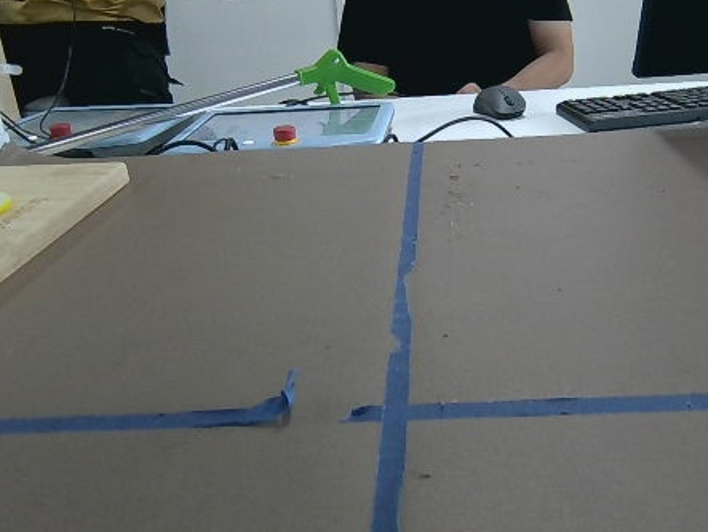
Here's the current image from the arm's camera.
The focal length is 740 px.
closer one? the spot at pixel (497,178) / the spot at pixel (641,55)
The spot at pixel (497,178).
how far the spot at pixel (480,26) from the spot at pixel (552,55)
163 mm
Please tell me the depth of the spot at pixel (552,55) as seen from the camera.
It's roughly 1513 mm from the lens.
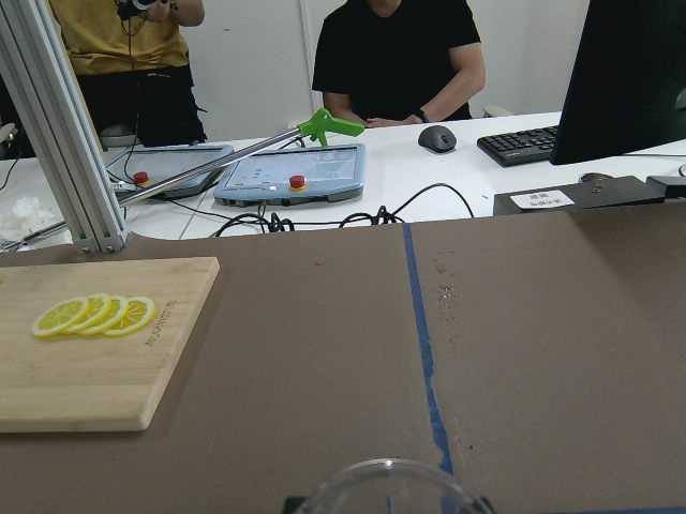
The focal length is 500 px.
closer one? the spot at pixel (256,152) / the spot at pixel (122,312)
The spot at pixel (122,312).
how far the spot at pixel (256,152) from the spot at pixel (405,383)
757 mm
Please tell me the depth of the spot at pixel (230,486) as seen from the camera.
It's roughly 359 mm from the lens.
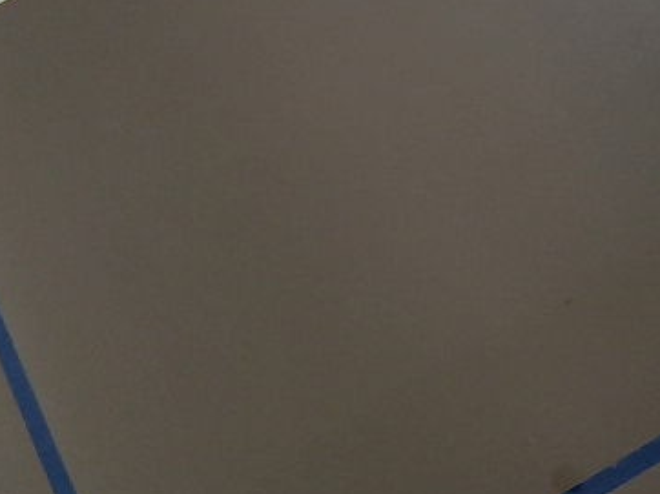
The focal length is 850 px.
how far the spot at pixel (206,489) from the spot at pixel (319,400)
68 mm
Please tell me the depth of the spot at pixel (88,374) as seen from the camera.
It's roughly 443 mm from the lens.
